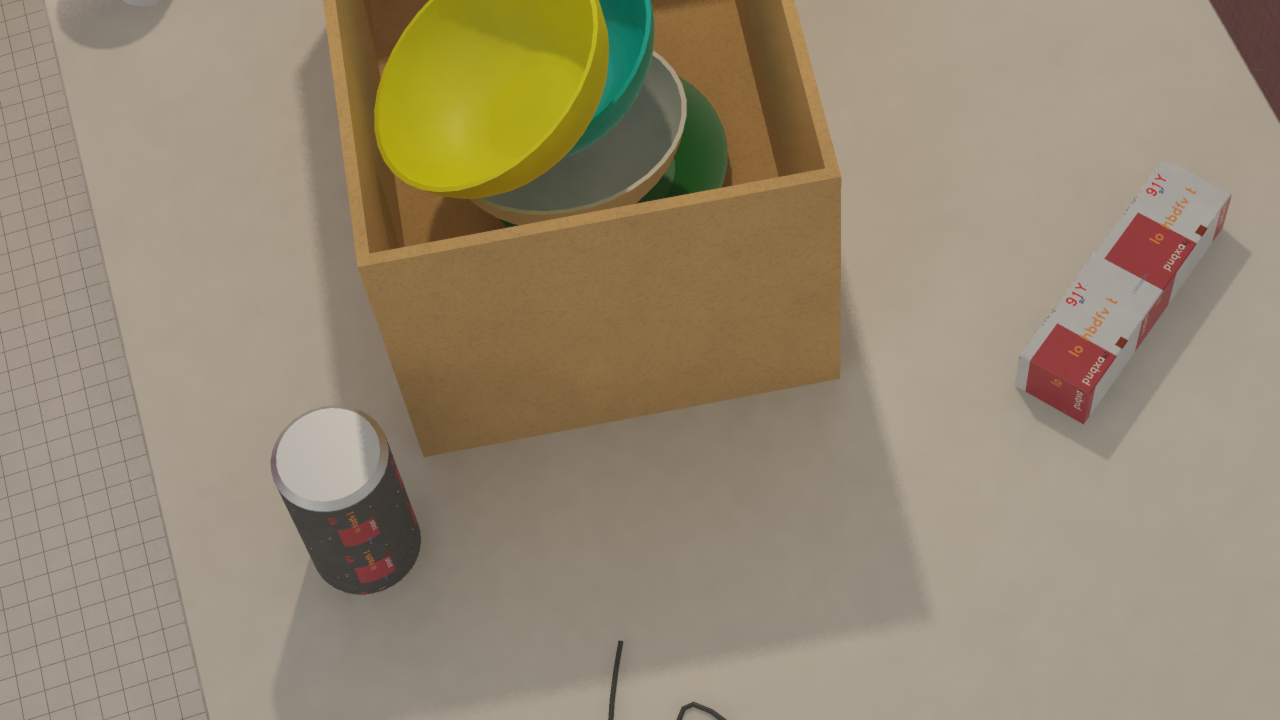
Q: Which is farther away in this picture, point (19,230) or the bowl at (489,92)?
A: Point (19,230) is farther.
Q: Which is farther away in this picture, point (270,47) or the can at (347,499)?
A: Point (270,47) is farther.
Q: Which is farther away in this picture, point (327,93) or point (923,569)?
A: Point (327,93) is farther.
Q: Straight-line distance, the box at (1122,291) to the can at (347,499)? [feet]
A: approx 1.6 ft
